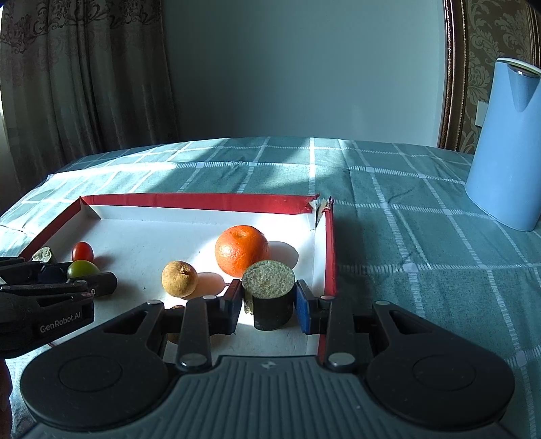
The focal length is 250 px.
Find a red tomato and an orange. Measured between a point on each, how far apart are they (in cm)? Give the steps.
Red tomato: pixel (83, 252), depth ≈ 20.5 cm
Orange: pixel (241, 246), depth ≈ 18.7 cm
Offset in the image plane ≈ 16.7 cm
Depth offset = 20.5 − 18.7 = 1.8 cm
Straight-line distance = √(offset in the image plane² + depth offset²) = √(16.7² + 1.8²) = 16.8 cm
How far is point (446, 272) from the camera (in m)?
0.184
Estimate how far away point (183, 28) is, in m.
0.890
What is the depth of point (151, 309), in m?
0.080
